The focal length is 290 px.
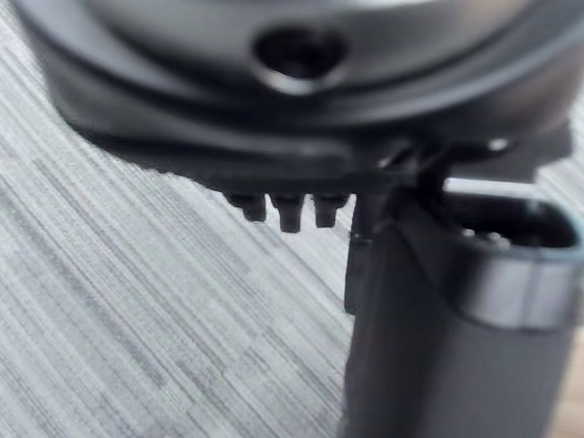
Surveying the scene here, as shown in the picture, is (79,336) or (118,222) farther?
(118,222)

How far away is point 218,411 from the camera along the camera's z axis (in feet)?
1.41

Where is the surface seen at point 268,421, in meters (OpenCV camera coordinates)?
(-0.036, 0.319, 0.437)

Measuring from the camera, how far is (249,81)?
4.6 cm

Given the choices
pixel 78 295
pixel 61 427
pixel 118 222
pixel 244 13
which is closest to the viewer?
pixel 244 13

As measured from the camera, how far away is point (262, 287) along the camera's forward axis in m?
0.52

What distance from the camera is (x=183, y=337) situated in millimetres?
463

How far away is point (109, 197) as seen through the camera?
0.53 meters

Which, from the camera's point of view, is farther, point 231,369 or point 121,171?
point 121,171

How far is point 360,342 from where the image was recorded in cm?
5.6

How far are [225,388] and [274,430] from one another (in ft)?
0.33

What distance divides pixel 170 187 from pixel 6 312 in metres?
0.30

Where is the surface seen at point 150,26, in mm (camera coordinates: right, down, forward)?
(-24, -33, 54)

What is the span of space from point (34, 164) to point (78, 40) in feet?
2.07

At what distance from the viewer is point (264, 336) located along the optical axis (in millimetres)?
489

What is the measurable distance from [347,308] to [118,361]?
45.6 cm

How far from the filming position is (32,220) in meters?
0.49

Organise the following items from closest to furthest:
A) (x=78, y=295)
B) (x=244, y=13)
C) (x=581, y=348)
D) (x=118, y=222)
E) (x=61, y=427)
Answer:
(x=244, y=13) → (x=581, y=348) → (x=61, y=427) → (x=78, y=295) → (x=118, y=222)

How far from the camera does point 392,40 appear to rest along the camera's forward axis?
0.04m

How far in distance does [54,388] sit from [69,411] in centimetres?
3.9

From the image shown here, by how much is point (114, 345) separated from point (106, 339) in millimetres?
16

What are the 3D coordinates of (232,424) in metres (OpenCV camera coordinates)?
(-0.091, 0.314, 0.426)

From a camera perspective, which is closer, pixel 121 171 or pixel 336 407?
pixel 336 407
